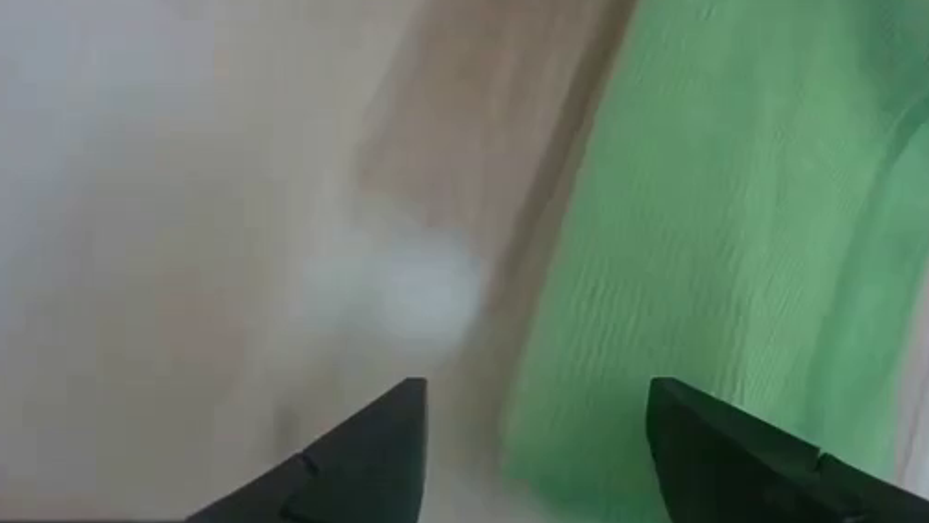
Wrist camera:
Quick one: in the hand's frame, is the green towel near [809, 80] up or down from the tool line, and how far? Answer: 54 millimetres up
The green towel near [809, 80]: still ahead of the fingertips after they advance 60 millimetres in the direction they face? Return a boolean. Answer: true
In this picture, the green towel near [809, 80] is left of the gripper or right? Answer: right
